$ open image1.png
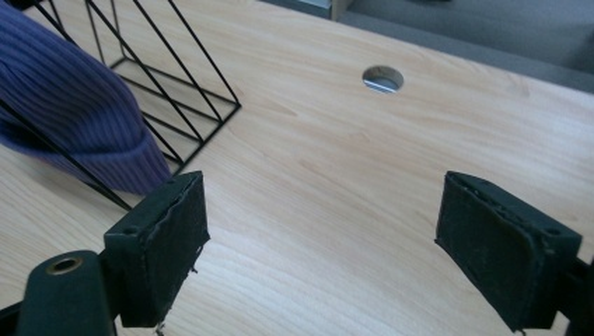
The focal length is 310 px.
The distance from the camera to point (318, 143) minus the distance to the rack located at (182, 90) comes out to -49 millimeters.
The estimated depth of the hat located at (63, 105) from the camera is 205 millimeters.
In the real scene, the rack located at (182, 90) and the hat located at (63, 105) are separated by 167 millimeters, point to point.
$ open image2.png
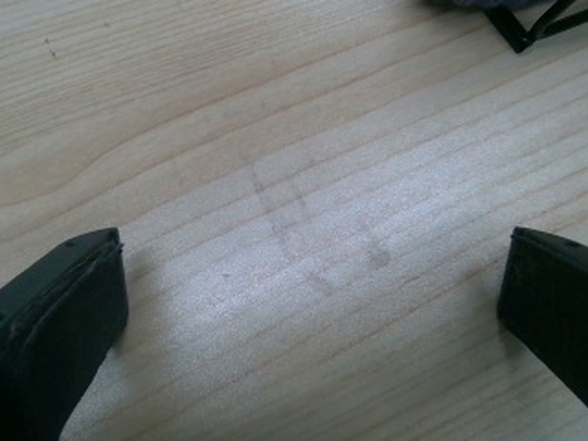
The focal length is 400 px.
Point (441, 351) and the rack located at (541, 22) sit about 100 millimeters from each other.
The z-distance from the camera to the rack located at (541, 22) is 122 millimeters.
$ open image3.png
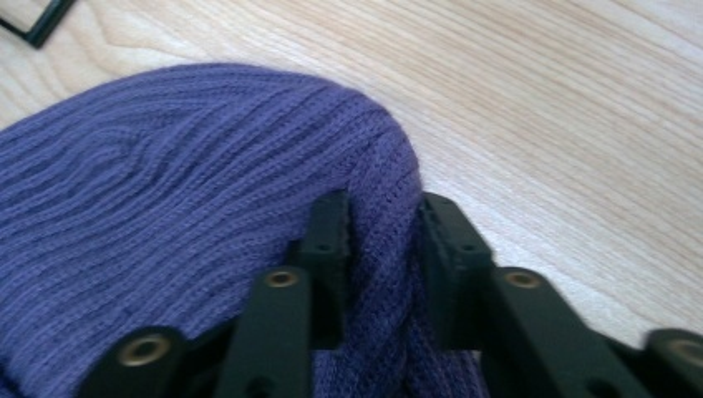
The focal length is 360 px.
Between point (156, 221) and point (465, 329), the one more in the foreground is point (465, 329).
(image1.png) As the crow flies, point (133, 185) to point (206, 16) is 313 millimeters.
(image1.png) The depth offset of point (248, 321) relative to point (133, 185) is -40 millimeters.
